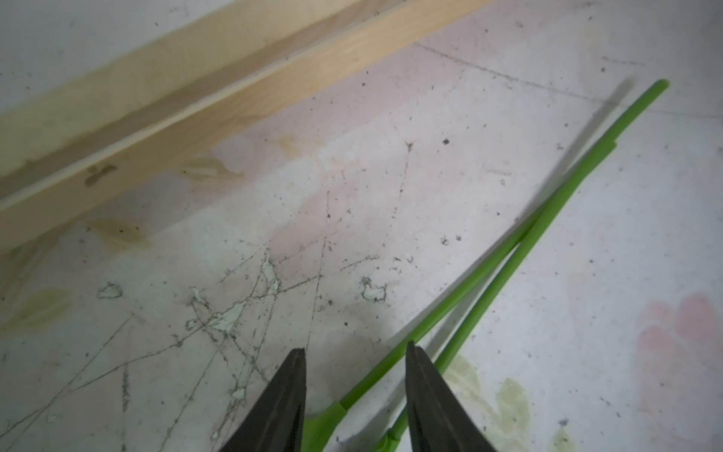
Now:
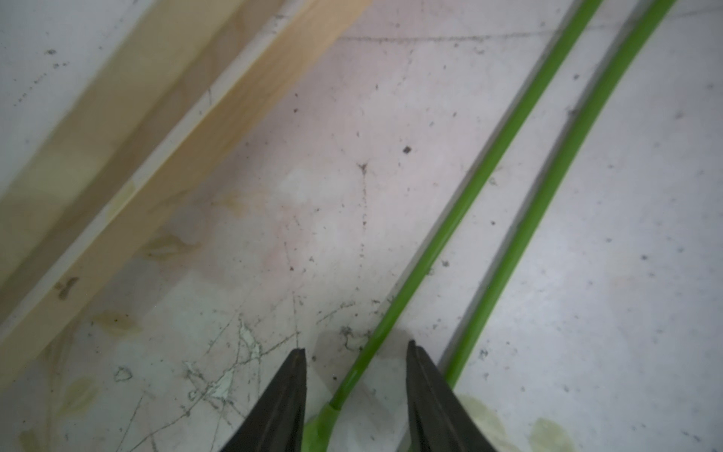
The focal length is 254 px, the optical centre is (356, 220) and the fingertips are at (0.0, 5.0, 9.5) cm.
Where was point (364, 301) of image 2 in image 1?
[387, 257]
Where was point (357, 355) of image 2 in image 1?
[371, 305]
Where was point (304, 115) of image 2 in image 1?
[370, 90]
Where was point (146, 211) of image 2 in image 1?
[221, 122]
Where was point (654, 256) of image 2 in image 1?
[597, 262]
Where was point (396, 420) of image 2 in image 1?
[393, 370]
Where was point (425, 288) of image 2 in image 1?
[439, 255]
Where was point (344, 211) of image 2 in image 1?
[387, 177]
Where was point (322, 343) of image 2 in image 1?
[342, 289]
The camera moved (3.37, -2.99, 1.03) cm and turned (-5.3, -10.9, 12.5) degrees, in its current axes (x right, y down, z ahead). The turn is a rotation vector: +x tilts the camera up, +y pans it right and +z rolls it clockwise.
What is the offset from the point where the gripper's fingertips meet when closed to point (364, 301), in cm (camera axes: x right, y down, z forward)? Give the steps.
Same point in image 1: (387, 257)
Lens distortion: small
Without the rotation = (387, 257) rotated by (5.3, 10.9, -12.5) degrees = (442, 221)
Disparity in y = 221 - 301 = -80 px
Pixels from centre = 221 - 220 = 1 px
Depth = (focal length * move down - pixels from centre * move ahead) / disparity = (254 * (-2.99) - 1 * 1.03) / (-80) = (-759.46 - 1.03) / (-80) = -760.49 / (-80) = 9.5 cm
Right of the camera: about 0.3 cm
Down from the camera: about 2.8 cm
Offset = (right, down, depth) - fingertips = (0.3, 2.8, 9.5) - (0.0, 5.0, 9.5) = (0.3, -2.2, 0.0) cm
Between the fingers? no
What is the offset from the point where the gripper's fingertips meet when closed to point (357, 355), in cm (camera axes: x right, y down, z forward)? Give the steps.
Same point in image 1: (371, 305)
Lens distortion: small
Without the rotation = (371, 305) rotated by (5.3, 10.9, -12.5) degrees = (435, 272)
Disparity in y = 272 - 355 = -83 px
Pixels from centre = 272 - 220 = 52 px
Depth = (focal length * move down - pixels from centre * move ahead) / disparity = (254 * (-2.99) - 52 * 1.03) / (-83) = (-759.46 - 53.56) / (-83) = -813.02 / (-83) = 9.8 cm
Right of the camera: about 0.1 cm
Down from the camera: about 4.9 cm
Offset = (right, down, depth) - fingertips = (0.1, 4.9, 9.8) - (0.0, 5.0, 9.5) = (0.1, -0.1, 0.3) cm
Between the fingers? yes
